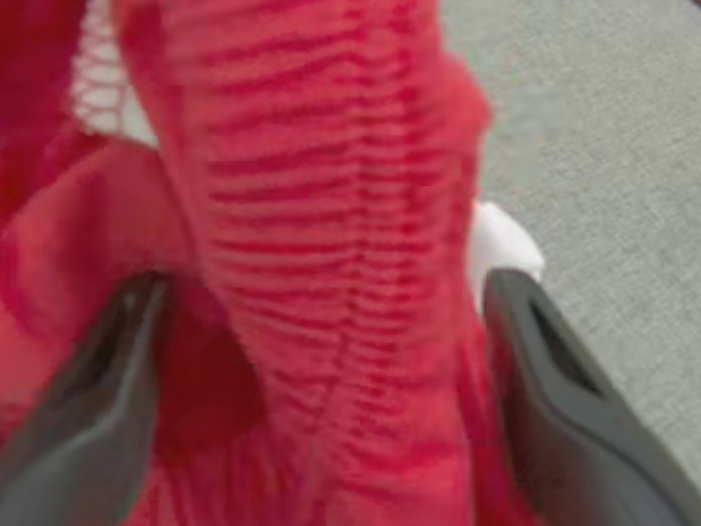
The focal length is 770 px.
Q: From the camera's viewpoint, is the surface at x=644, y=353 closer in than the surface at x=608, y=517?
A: no
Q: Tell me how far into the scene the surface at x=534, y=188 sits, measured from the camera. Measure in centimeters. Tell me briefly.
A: Maybe 21.1 cm.
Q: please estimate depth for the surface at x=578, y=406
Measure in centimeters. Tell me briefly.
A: About 8.0 cm from the camera.
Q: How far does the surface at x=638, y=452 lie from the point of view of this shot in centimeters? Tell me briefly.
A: Looks like 7.4 cm.
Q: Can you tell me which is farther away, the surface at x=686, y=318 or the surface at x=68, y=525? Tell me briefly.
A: The surface at x=686, y=318.
